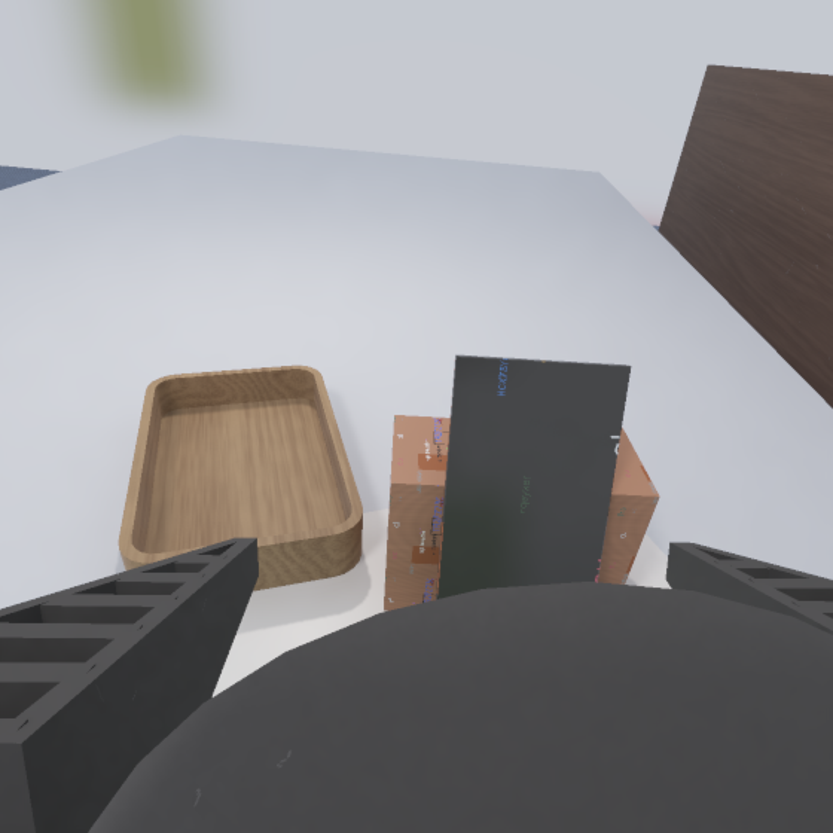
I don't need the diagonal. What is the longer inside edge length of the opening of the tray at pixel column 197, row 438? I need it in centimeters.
17.7
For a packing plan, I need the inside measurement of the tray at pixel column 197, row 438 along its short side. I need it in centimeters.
11.3
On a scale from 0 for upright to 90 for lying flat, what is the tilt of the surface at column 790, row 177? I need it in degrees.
0
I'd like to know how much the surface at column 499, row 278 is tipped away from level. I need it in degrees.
0
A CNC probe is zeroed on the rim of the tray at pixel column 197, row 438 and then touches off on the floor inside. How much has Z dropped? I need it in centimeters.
2.7
